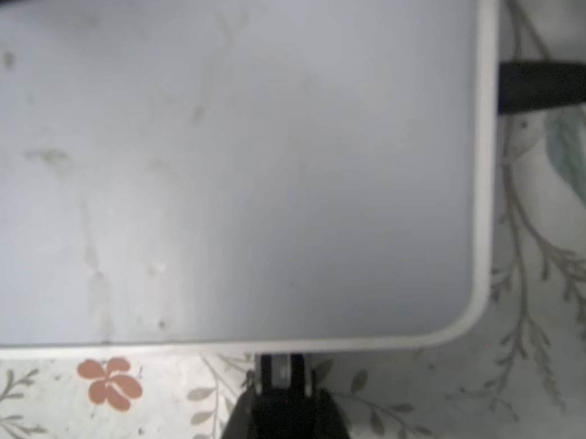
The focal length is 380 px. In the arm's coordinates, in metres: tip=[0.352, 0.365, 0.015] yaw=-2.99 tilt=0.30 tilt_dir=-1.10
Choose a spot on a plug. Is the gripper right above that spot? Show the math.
Plug: at (284, 420)
Where the gripper would land: (281, 411)
Gap right in the image: about 0.002 m
Gap up in the image: about 0.009 m, ignoring height (the point only appears below the landing spot because of the viewpoint)
Image right, in the arm's axes = (cos(yaw), sin(yaw)) = (cos(-2.99), sin(-2.99)) = (-0.989, -0.151)
Image up, in the arm's axes = (-sin(yaw), cos(yaw)) = (0.151, -0.989)
Move = gap right * image right + gap up * image up = 0.002 * (-0.989, -0.151) + 0.009 * (0.151, -0.989) = (-0.001, -0.009) m
Goal = tip + move = (0.352, 0.365) + (-0.001, -0.009) = (0.351, 0.356) m
Distance to move = sqrt((-0.001)^2 + (-0.009)^2) = 0.009 m
Lined up (within 0.02 m)? 0.009 < 0.02, so yes
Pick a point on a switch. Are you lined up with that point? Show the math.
Switch: at (187, 159)
Where the gripper would land: (281, 411)
Gap right in the image: about -0.014 m
Gap up in the image: about 0.060 m
Image right, in the arm's axes = (cos(yaw), sin(yaw)) = (cos(-2.99), sin(-2.99)) = (-0.989, -0.151)
Image up, in the arm's axes = (-sin(yaw), cos(yaw)) = (0.151, -0.989)
Move = gap right * image right + gap up * image up = -0.014 * (-0.989, -0.151) + 0.060 * (0.151, -0.989) = (0.023, -0.057) m
Goal = tip + move = (0.352, 0.365) + (0.023, -0.057) = (0.375, 0.308) m
Distance to move = sqrt(0.023^2 + (-0.057)^2) = 0.061 m
Lined up (within 0.02 m)? 0.061 >= 0.02, so no
